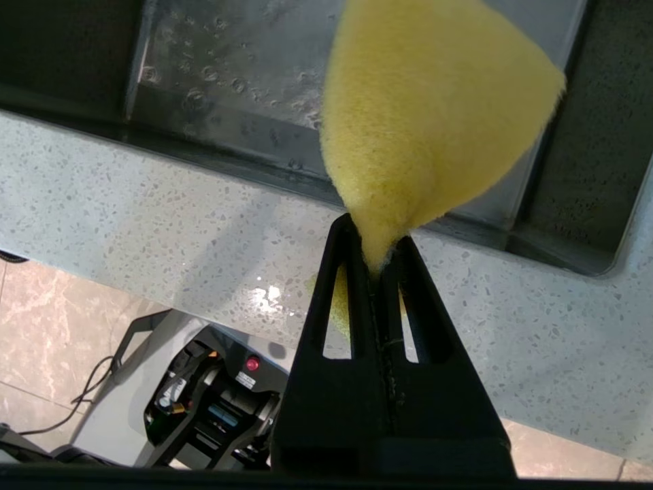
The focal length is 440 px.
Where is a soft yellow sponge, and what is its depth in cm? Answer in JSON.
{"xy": [443, 86], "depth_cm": 10.3}
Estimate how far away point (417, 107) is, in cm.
10.2
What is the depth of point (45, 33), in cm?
40.9
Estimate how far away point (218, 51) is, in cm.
52.4
